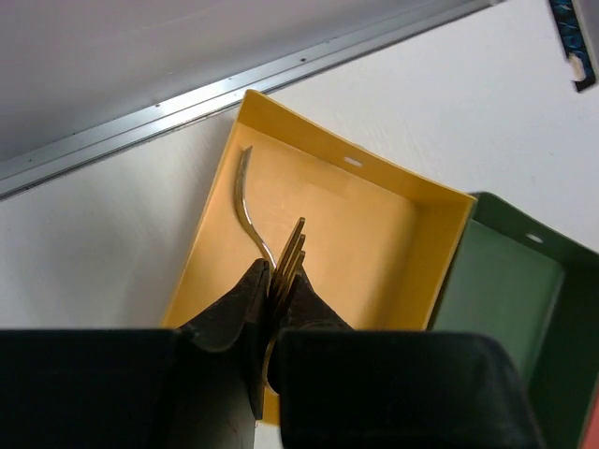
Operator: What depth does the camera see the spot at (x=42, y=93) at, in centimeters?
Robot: About 22.1 centimeters
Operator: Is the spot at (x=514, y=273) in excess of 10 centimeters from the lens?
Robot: Yes
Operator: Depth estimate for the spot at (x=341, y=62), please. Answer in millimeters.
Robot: About 315 millimeters
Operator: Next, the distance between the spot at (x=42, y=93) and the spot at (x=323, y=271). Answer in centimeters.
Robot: About 23.0 centimeters
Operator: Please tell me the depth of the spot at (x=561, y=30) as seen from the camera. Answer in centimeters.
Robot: About 37.6 centimeters
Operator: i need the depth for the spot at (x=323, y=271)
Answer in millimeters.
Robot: About 307 millimeters
